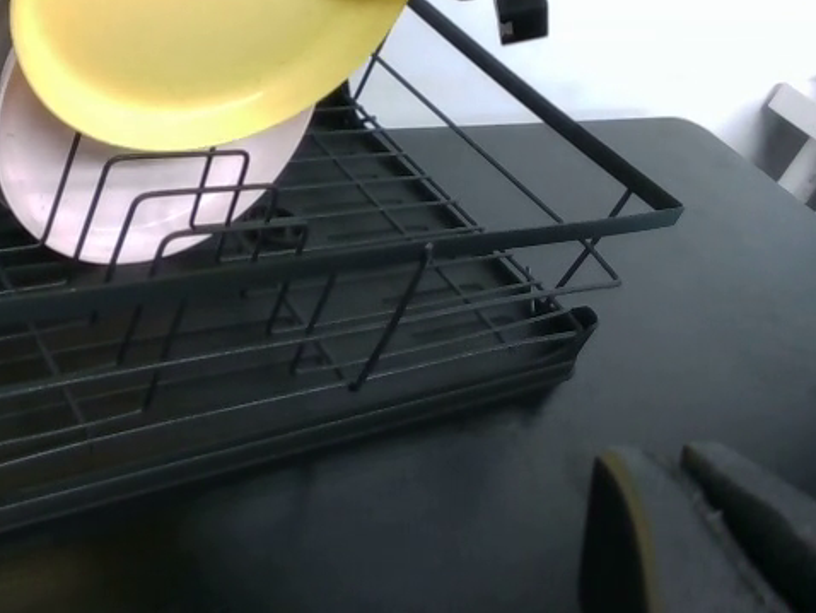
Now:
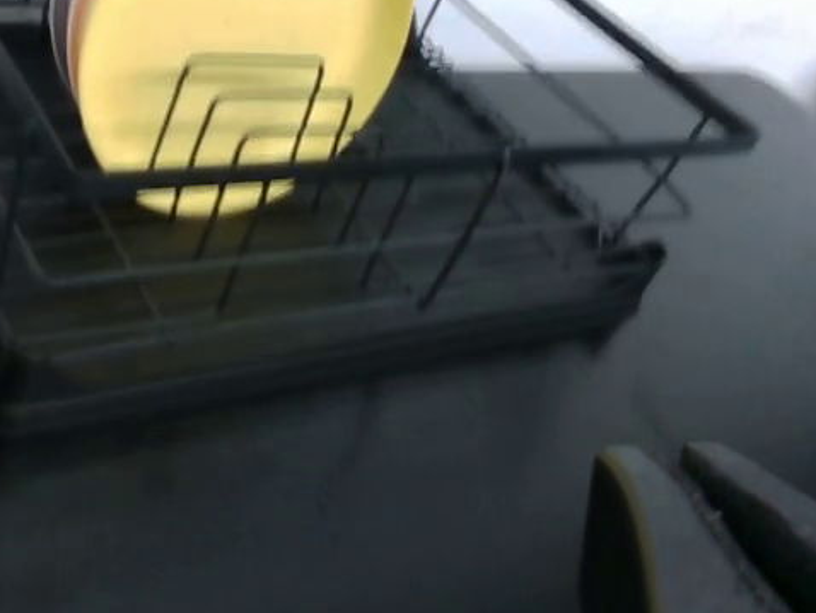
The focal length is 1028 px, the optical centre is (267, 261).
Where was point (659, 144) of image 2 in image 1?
[582, 225]
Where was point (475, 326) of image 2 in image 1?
[407, 405]
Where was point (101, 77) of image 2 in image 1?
[21, 172]
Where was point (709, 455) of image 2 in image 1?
on the gripper
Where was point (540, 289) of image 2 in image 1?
[472, 362]
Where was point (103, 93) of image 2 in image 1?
[23, 187]
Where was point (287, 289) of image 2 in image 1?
[217, 376]
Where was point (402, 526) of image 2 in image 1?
out of view
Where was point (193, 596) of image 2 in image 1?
out of view
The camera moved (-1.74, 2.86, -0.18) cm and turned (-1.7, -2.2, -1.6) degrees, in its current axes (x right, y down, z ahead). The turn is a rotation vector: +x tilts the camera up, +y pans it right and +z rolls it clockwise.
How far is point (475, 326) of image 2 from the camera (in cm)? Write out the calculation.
Same point in image 1: (407, 405)
Lens distortion: small
With the camera's turn undone = (407, 405) rotated by (1.7, 2.2, 1.6) degrees = (443, 379)
Shift in y = 379 - 326 = 53 px
Pixels from centre = 379 - 261 = 118 px
Depth = (focal length * move down - pixels from centre * move ahead) / shift = (1028 * 2.86 - 118 * (-0.18)) / 53 = (2940.08 - (-21.24)) / 53 = 2961.32 / 53 = 55.9 cm
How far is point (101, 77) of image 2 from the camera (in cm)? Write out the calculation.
Same point in image 1: (21, 172)
Lens distortion: small
With the camera's turn undone = (21, 172) rotated by (1.7, 2.2, 1.6) degrees = (65, 136)
Shift in y = 136 - 77 = 59 px
Pixels from centre = 136 - 261 = -125 px
Depth = (focal length * move down - pixels from centre * move ahead) / shift = (1028 * 2.86 - (-125) * (-0.18)) / 59 = (2940.08 - 22.5) / 59 = 2917.58 / 59 = 49.5 cm
